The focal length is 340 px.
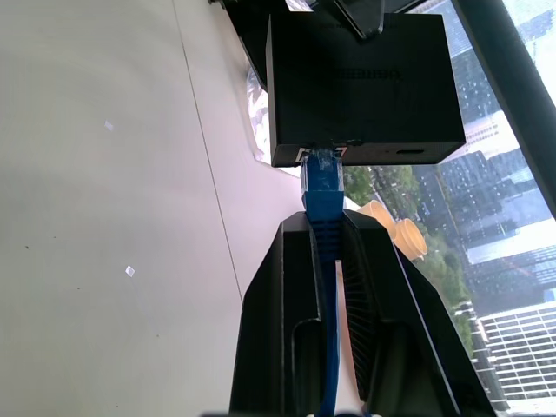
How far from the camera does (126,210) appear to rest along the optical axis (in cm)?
22.6

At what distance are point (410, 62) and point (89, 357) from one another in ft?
0.599

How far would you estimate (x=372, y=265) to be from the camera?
0.068 m

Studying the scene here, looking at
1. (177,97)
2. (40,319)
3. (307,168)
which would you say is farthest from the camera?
(177,97)

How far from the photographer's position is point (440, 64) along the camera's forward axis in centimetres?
10.2

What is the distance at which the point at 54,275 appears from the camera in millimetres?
166

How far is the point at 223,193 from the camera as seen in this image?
0.340 meters

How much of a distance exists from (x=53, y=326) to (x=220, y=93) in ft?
1.114

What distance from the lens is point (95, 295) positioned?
0.179 meters

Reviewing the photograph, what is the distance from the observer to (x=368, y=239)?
0.076m

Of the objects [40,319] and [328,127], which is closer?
[328,127]

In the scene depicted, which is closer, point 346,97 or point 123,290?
point 346,97

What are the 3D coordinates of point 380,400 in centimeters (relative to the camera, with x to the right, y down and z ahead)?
(2.1, 3.8, 6.7)

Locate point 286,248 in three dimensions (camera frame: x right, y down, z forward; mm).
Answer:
(3, 9, 77)

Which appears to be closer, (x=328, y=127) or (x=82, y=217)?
(x=328, y=127)

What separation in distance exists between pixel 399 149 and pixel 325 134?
0.85 inches

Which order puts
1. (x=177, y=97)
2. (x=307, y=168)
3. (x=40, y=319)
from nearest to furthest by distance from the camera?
(x=307, y=168) < (x=40, y=319) < (x=177, y=97)

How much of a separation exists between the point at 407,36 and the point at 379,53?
0.45 inches

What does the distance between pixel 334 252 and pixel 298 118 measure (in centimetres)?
3.7

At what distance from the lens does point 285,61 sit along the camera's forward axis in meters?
0.092

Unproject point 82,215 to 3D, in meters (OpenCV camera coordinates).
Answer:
(-0.110, 0.004, 0.195)

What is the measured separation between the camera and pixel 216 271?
280 mm

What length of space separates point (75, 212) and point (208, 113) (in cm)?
21.9
